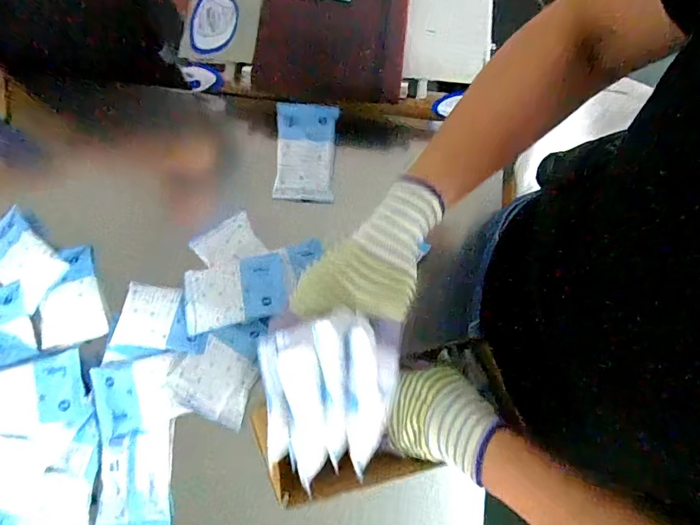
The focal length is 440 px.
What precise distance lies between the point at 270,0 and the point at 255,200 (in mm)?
509

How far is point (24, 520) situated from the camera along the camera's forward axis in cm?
54.7

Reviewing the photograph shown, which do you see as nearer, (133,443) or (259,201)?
(133,443)

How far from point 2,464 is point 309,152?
22.18 inches

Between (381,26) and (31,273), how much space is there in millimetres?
629

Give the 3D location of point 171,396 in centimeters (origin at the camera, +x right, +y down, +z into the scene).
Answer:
(-23.4, 17.6, 57.6)

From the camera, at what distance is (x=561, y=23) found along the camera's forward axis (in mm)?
303

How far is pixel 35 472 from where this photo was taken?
559 mm

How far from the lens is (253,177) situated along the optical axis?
3.366ft

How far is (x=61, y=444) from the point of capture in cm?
56.9

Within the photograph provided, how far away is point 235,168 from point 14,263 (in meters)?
0.493

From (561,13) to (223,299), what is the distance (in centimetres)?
46.7

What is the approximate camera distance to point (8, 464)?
0.549 m

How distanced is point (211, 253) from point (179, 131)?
439mm

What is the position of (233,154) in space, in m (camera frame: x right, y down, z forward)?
(-0.261, -0.241, 0.980)

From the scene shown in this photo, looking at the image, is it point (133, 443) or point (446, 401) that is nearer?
point (446, 401)

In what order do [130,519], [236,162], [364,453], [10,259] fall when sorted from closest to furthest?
1. [364,453]
2. [130,519]
3. [10,259]
4. [236,162]

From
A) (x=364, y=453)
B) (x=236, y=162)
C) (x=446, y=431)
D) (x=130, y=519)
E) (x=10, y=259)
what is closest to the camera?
(x=364, y=453)

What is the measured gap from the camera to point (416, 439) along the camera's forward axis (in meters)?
0.404

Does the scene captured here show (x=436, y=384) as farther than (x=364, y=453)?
Yes

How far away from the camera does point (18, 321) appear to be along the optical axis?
1.973ft

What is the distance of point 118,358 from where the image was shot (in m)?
0.588

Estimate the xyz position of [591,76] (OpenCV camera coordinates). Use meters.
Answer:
(0.180, -0.139, 0.327)
